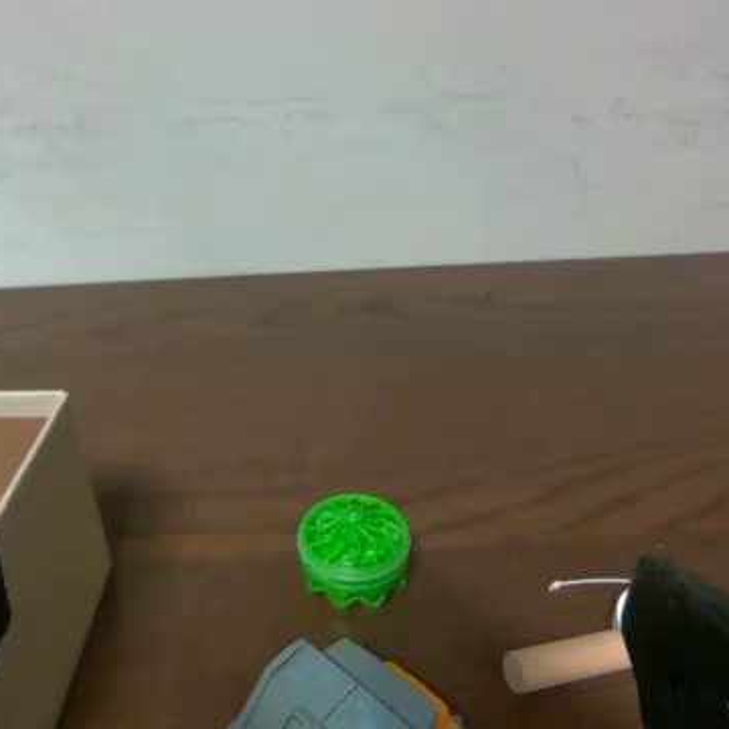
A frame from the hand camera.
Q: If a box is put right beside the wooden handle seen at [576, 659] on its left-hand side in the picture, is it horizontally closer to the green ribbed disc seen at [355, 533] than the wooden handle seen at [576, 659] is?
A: yes
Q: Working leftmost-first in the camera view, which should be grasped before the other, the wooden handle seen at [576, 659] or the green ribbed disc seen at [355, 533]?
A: the green ribbed disc
